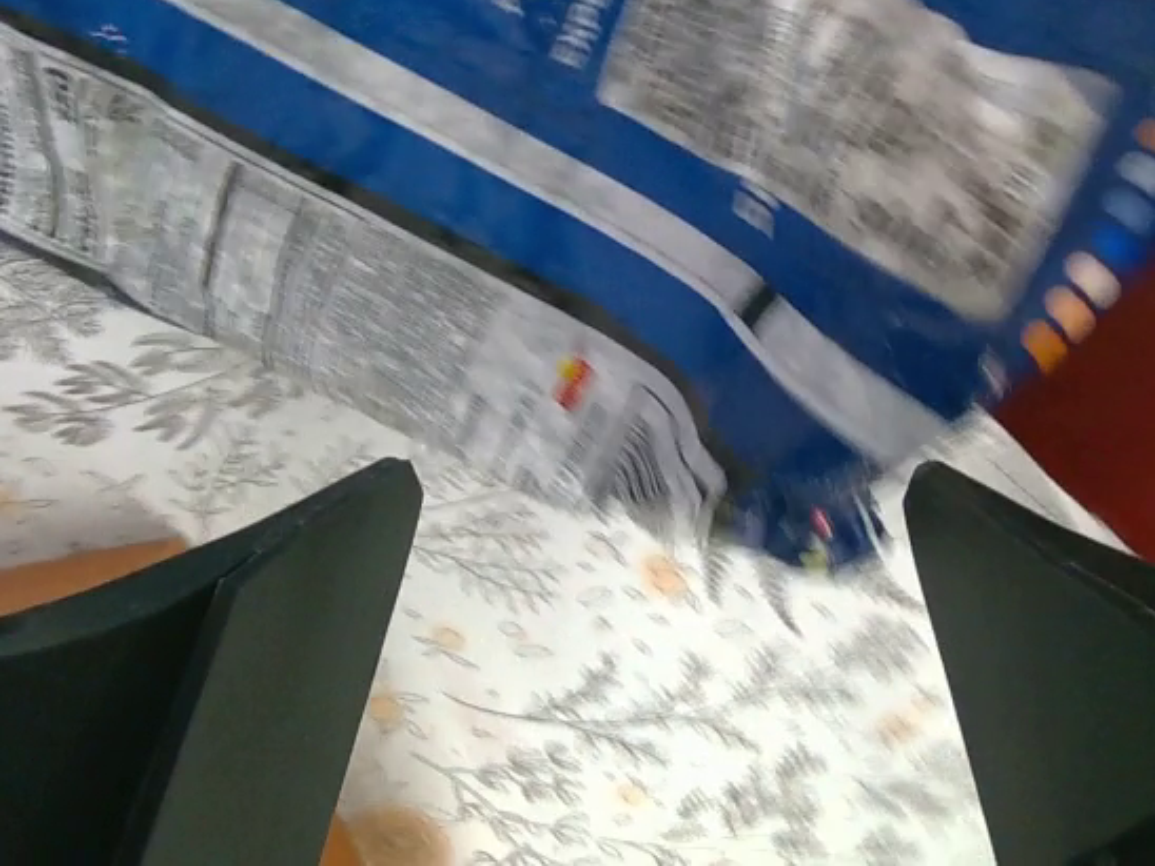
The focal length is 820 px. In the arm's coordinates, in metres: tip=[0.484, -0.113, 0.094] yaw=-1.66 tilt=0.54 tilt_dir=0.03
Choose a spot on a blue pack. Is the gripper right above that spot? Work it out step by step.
Blue pack: at (667, 180)
Going straight down, the gripper lands at: (685, 341)
Error right in the image ~ -0.002 m
Error up in the image ~ 0.047 m
Image right, in the arm's axes = (cos(yaw), sin(yaw)) = (cos(-1.66), sin(-1.66)) = (-0.089, -0.996)
Image up, in the arm's axes = (-sin(yaw), cos(yaw)) = (0.996, -0.089)
Move = error right * image right + error up * image up = -0.002 * (-0.089, -0.996) + 0.047 * (0.996, -0.089) = (0.047, -0.002) m
Target = tip + move = (0.484, -0.113) + (0.047, -0.002) = (0.531, -0.115) m
Distance to move = sqrt(0.047**2 + (-0.002)**2) = 0.047 m
Lined up (within 0.02 m)? 0.047 >= 0.02, so no
